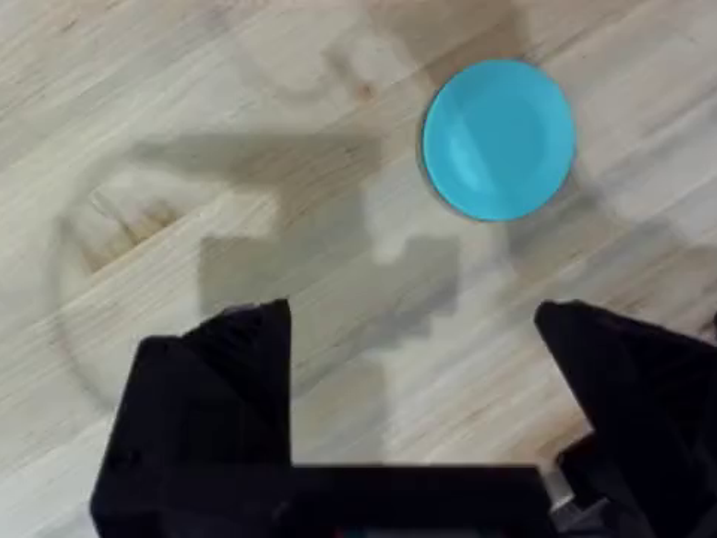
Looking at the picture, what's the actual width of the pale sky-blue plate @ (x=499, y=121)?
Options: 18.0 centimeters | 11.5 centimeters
11.5 centimeters
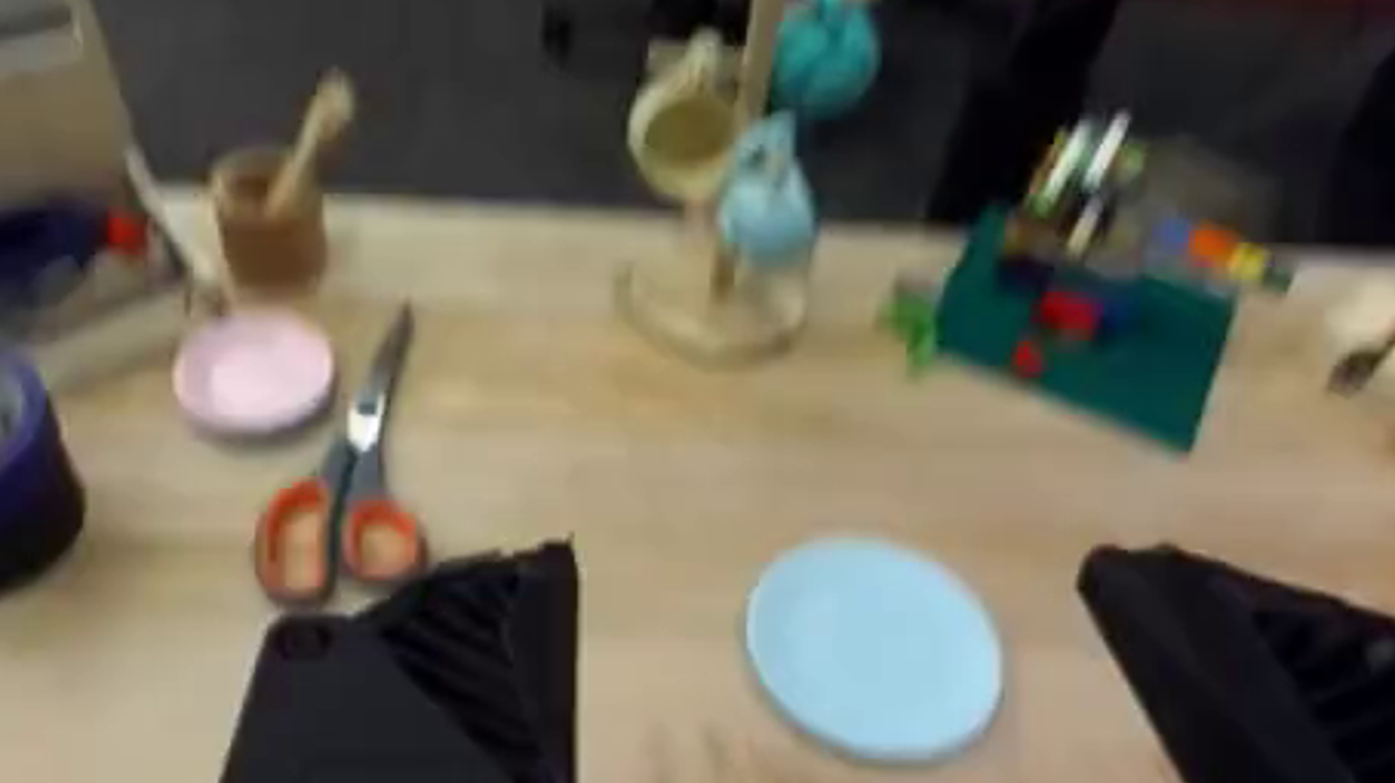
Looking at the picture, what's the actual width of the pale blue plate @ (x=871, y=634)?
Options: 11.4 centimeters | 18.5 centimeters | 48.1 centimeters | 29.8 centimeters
11.4 centimeters
